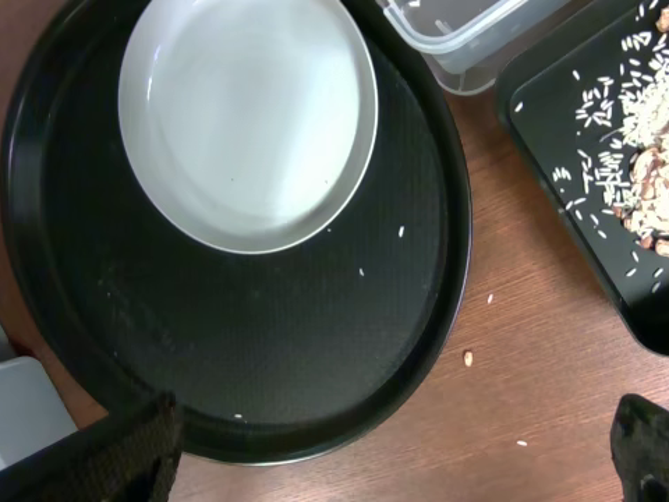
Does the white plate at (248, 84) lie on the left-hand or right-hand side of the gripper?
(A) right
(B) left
(B)
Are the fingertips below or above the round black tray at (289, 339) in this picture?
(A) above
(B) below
(B)
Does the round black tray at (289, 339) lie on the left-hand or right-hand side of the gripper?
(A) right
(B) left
(B)
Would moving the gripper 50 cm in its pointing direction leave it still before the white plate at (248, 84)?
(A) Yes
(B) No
(B)
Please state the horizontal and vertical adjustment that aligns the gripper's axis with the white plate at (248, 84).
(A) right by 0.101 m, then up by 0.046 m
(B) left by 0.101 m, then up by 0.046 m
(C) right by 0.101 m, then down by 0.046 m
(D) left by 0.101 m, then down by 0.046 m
(B)
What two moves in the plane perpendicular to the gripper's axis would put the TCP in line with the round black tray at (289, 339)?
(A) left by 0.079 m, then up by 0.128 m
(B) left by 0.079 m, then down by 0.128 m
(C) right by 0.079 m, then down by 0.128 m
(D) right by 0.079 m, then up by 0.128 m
(B)
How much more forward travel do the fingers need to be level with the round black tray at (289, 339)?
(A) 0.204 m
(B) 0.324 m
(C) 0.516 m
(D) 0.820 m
(A)
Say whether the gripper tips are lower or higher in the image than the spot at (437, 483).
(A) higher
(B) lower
(A)
